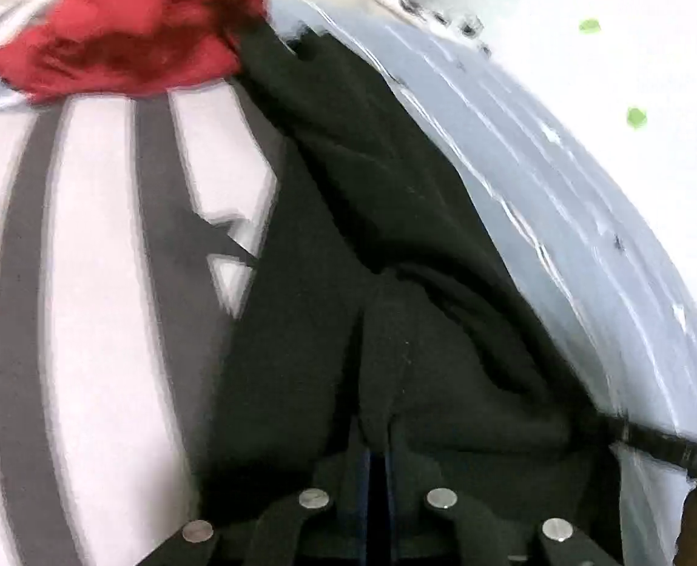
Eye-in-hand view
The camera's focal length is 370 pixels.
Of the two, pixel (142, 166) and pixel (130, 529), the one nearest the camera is pixel (130, 529).
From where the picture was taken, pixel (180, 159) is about 0.245 metres away.
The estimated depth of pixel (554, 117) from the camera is 0.918 metres.
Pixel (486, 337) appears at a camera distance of 0.218 metres.
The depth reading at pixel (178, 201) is 0.224 metres.
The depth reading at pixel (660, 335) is 0.440 metres.
